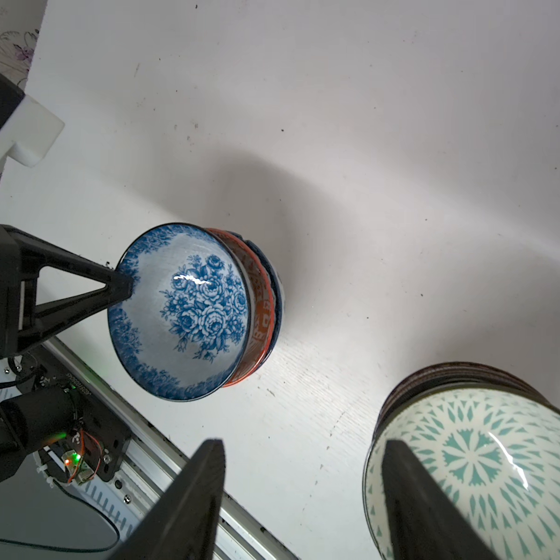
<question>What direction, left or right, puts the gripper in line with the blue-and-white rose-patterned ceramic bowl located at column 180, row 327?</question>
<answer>Left</answer>
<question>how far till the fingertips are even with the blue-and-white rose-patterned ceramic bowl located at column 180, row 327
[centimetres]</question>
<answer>About 15.5 centimeters</answer>
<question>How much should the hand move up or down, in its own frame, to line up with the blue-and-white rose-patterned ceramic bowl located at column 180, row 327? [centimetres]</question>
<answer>Down by 6.4 centimeters</answer>
